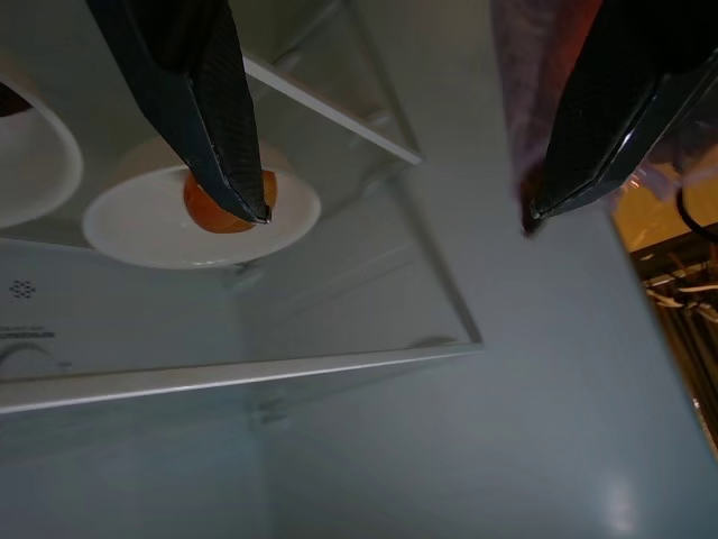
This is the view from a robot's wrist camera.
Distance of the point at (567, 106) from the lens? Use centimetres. 9.2 centimetres
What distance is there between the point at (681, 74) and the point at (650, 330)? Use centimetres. 30.1 centimetres
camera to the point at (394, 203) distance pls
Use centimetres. 43.0 centimetres
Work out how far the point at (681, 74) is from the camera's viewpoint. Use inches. 2.5 inches
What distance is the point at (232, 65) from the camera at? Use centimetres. 7.9 centimetres
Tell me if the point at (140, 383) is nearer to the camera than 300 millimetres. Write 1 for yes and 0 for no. 1
